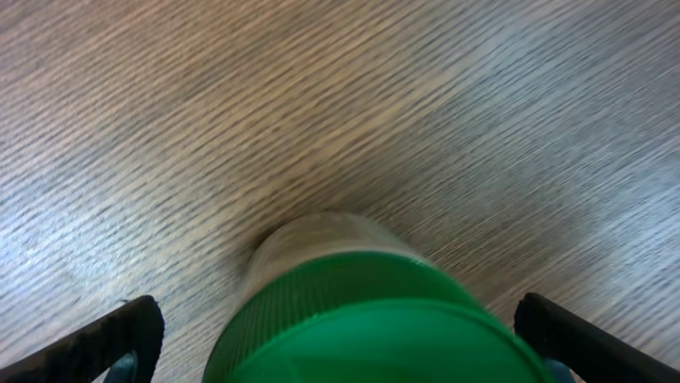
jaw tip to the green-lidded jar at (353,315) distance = 4.5 centimetres.
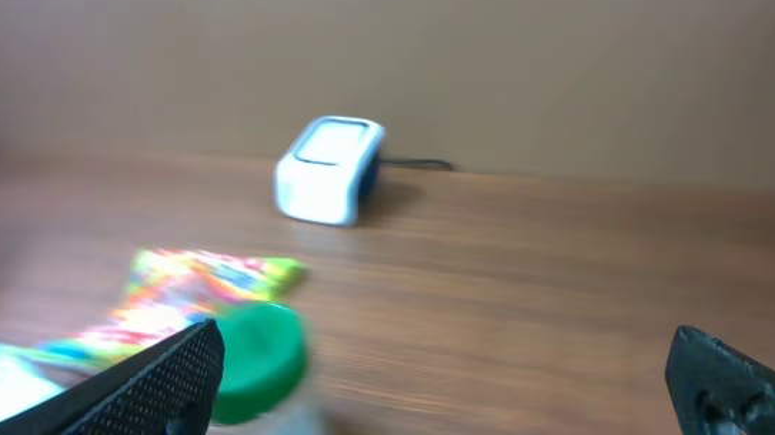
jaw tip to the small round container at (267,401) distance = 16.9 centimetres.
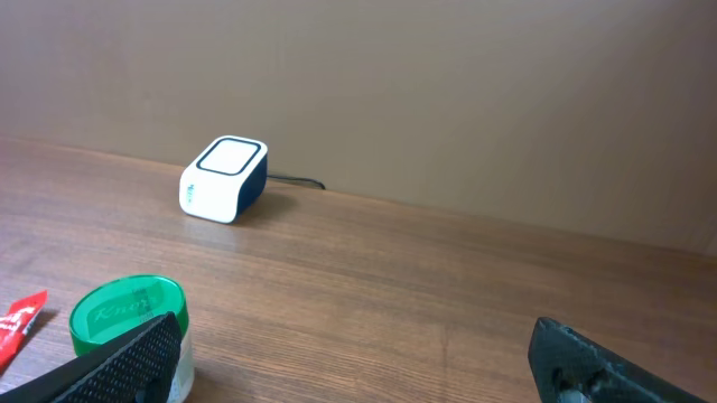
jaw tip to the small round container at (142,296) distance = 20.3 centimetres.
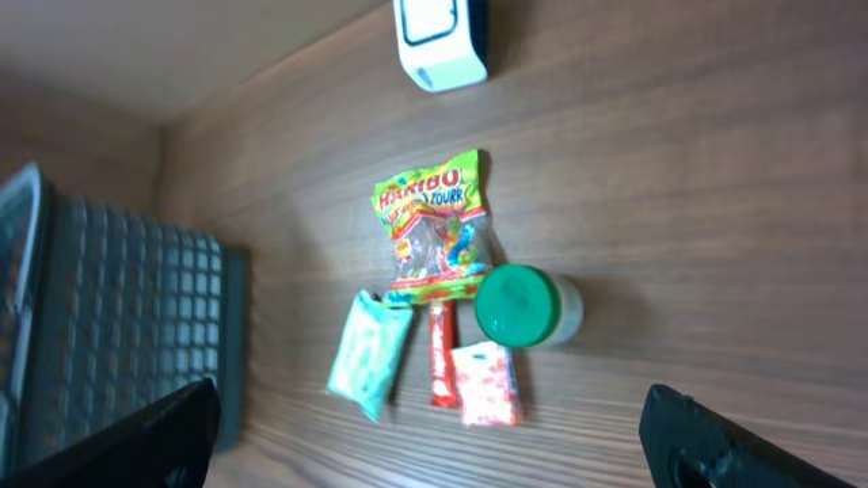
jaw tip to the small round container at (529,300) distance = 25.1 centimetres.
